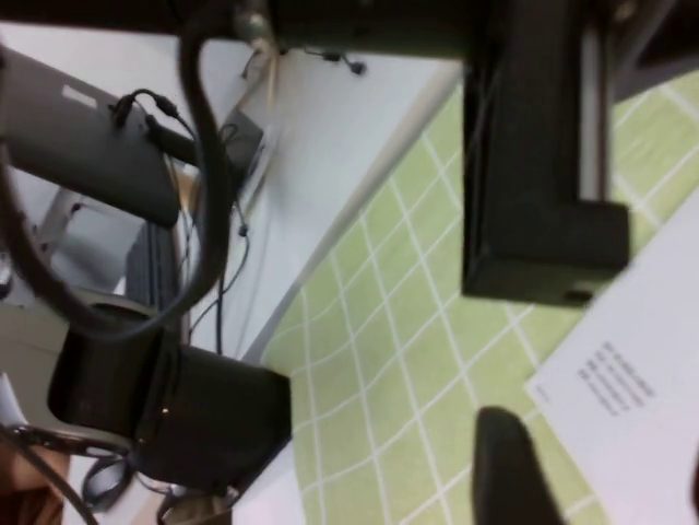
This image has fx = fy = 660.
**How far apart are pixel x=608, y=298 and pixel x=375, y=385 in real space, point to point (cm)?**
17.0 cm

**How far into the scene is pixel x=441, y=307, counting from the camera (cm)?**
37.4 cm

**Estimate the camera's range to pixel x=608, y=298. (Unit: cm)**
27.4 cm

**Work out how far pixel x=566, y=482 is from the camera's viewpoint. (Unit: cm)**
26.5 cm

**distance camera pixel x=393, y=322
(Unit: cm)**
41.2 cm

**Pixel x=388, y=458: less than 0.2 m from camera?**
No

